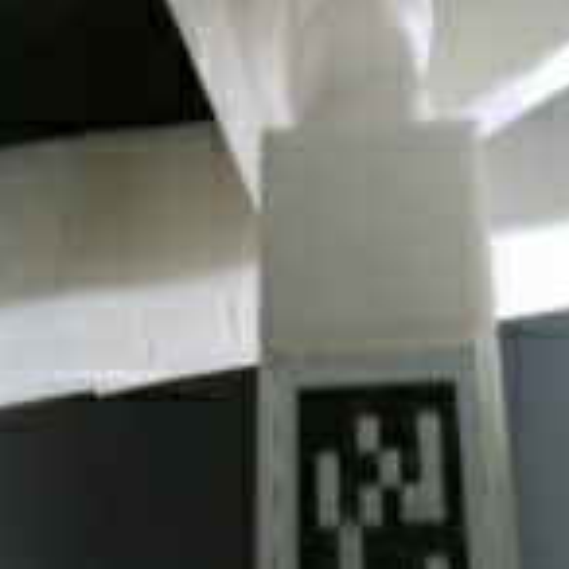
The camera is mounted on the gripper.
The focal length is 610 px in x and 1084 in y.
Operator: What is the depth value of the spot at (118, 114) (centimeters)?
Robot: 15.9
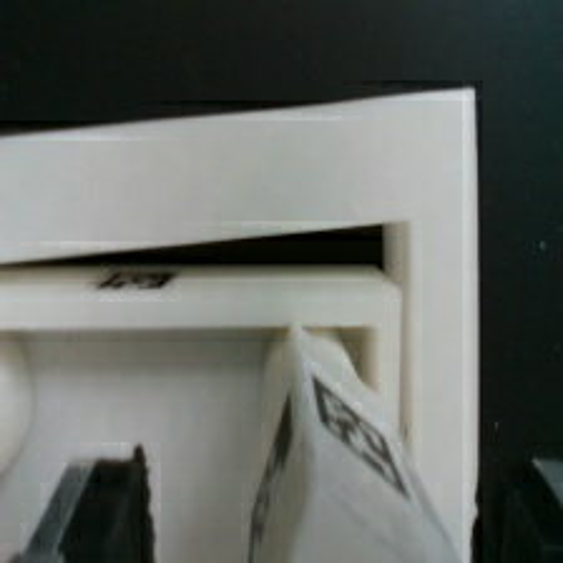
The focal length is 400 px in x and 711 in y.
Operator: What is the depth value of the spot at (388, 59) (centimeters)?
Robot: 14.2
